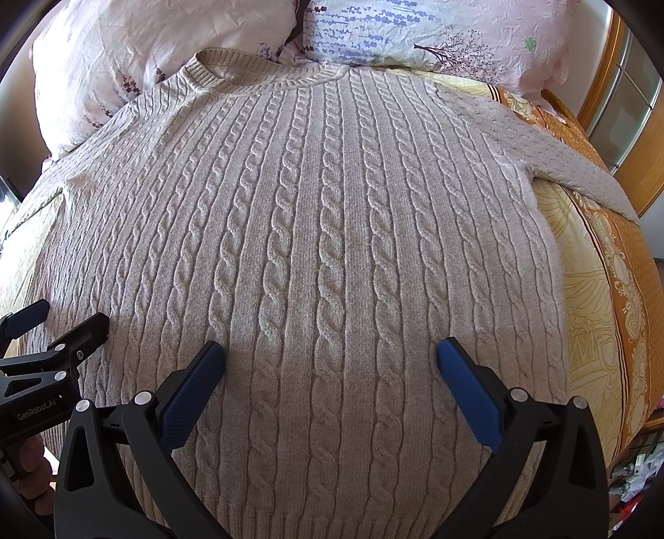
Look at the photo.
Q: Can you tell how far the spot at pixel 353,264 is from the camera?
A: roughly 11.8 centimetres
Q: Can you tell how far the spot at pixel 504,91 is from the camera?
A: roughly 22.2 centimetres
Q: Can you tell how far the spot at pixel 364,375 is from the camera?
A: roughly 9.6 centimetres
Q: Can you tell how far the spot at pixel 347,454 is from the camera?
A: roughly 8.1 centimetres
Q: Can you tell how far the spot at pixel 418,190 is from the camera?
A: roughly 13.6 centimetres
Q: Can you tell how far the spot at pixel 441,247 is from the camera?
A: roughly 12.2 centimetres
